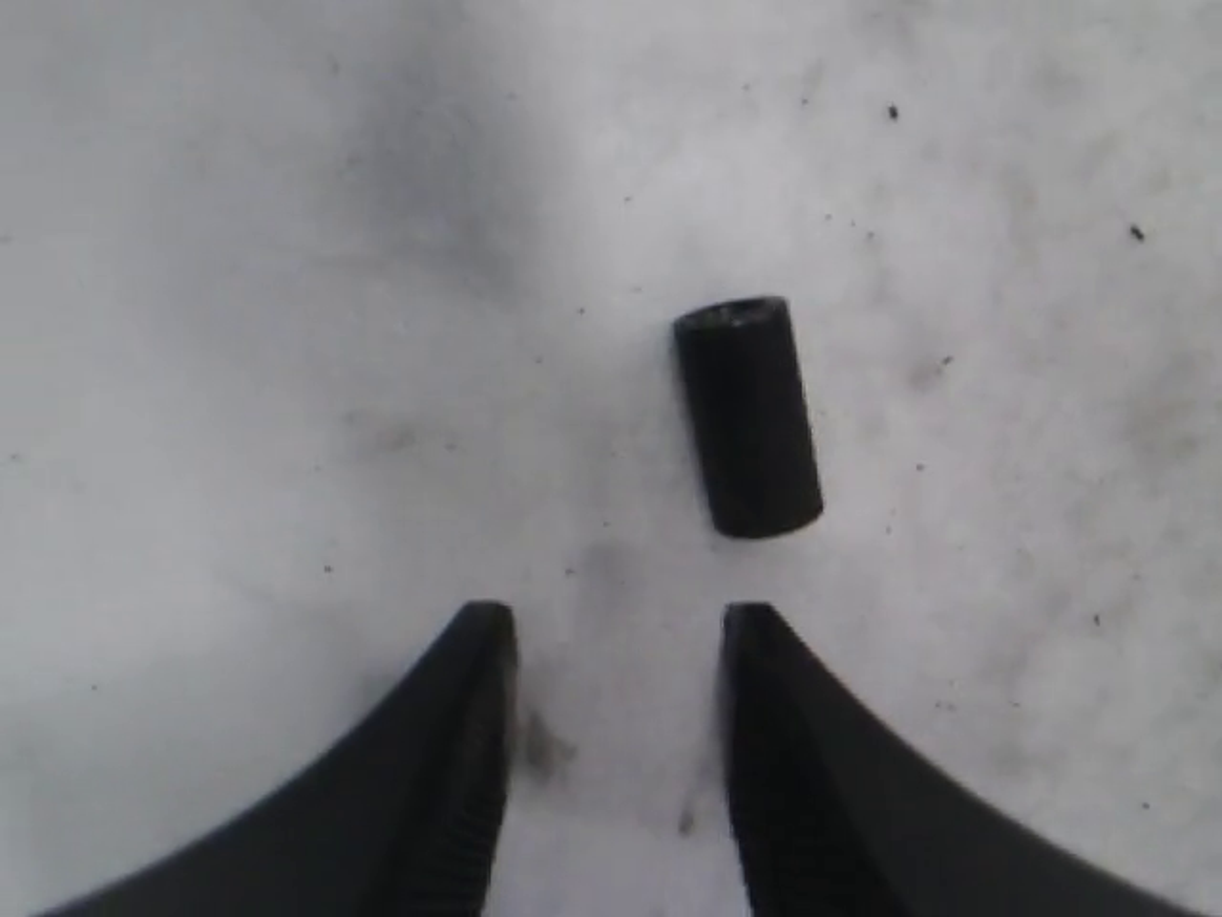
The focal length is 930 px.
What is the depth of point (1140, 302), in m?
0.165
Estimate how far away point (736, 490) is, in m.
0.143
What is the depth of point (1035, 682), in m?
0.178
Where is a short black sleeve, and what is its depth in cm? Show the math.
Location: (745, 413)
Endpoints: (727, 303), (769, 538)
Apparent span = √((769 - 727)² + (538 - 303)²) = 239 px
Actual span ≈ 3.7 cm
Distance = focal length · actual span / apparent span = 930 · 3.7 / 239 = 14.4 cm
